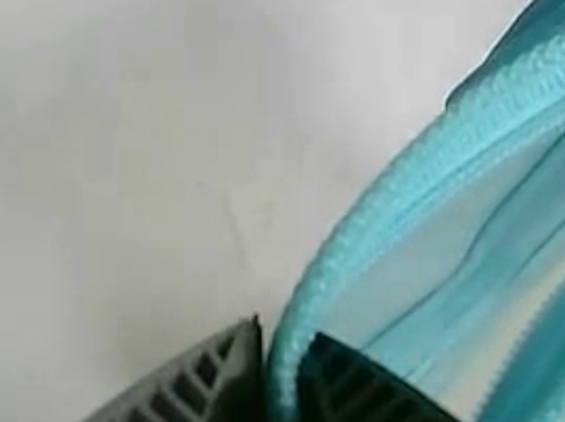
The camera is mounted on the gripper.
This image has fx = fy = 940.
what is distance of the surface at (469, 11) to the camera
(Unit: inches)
15.3 in

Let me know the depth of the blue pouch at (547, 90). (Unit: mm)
142 mm

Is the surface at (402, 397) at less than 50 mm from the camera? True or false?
False

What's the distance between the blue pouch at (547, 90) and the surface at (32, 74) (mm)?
278 mm

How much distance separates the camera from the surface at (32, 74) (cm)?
38.0 cm

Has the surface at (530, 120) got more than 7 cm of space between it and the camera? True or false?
True

